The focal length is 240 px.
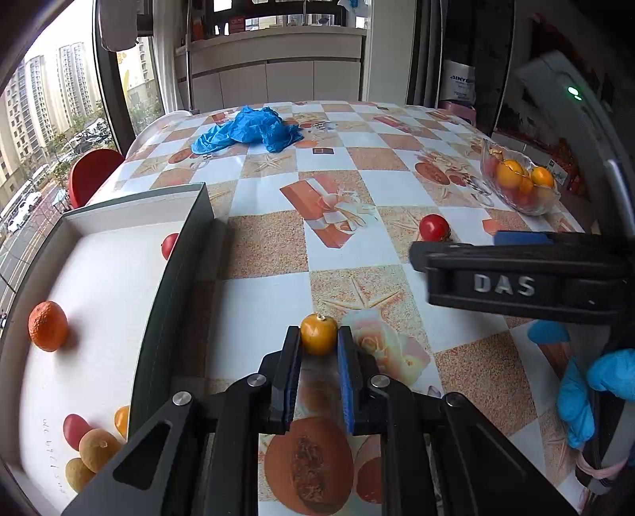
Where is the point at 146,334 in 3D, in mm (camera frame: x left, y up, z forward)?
(79, -29, 89)

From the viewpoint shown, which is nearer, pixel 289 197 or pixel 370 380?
pixel 370 380

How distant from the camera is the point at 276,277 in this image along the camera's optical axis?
0.155 m

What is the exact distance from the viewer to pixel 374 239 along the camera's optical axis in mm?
176

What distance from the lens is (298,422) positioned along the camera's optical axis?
0.100m

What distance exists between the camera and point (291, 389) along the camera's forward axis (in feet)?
0.257

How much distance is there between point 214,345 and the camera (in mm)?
124

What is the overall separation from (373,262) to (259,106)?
0.494 metres

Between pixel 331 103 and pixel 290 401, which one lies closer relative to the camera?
pixel 290 401

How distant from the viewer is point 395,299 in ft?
0.475

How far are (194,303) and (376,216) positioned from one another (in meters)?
0.152

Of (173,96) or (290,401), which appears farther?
(173,96)

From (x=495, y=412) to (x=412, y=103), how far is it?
1.652m

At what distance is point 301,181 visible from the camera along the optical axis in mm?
227

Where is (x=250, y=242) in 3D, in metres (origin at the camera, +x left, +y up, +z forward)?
(0.051, 0.021, 0.175)

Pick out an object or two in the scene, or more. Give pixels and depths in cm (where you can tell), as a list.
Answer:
- tangerine (47, 326)
- box (174, 286): 12.2 cm
- small orange fruit (318, 333): 11.3 cm
- blue cloth (247, 129): 27.8 cm
- tomato (434, 228): 16.3 cm
- checked counter (269, 254): 16.7 cm

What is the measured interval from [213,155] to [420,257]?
288 mm

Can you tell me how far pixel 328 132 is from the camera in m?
0.323
